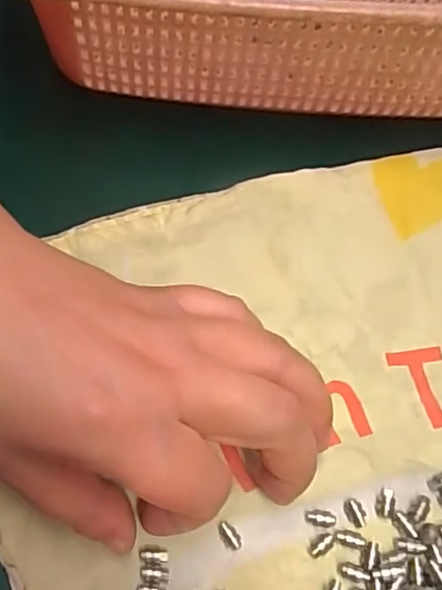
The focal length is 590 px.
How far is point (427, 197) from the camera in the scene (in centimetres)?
28.2

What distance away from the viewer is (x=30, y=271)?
0.563 ft

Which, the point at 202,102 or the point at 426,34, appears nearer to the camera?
the point at 426,34

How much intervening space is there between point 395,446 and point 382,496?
20 mm

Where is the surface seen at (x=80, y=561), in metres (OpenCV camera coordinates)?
(-0.051, 0.097, 0.200)

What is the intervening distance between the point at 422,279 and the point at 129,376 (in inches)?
6.14

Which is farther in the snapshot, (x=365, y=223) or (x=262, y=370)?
(x=365, y=223)

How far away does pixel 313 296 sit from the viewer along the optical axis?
260mm

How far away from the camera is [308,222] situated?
270 millimetres

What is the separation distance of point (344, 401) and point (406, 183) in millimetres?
108

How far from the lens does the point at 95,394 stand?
0.155 meters

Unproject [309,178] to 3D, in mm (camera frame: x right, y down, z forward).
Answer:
(37, -50, 272)

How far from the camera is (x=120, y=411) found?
156 mm

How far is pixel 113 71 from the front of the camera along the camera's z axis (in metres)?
0.275

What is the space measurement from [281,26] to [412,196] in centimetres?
9.4

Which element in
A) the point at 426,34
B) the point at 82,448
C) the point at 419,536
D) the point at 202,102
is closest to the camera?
the point at 82,448

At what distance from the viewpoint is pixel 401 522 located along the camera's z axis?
21.5 centimetres

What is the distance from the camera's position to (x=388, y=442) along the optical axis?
228 millimetres

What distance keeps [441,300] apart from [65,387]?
0.175m

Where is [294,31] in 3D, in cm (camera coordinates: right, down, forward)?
(2.8, -10.3, 25.0)

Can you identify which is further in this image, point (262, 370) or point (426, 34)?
point (426, 34)

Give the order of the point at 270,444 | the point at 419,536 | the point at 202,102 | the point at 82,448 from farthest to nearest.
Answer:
the point at 202,102, the point at 419,536, the point at 270,444, the point at 82,448

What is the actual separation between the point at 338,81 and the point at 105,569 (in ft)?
0.732
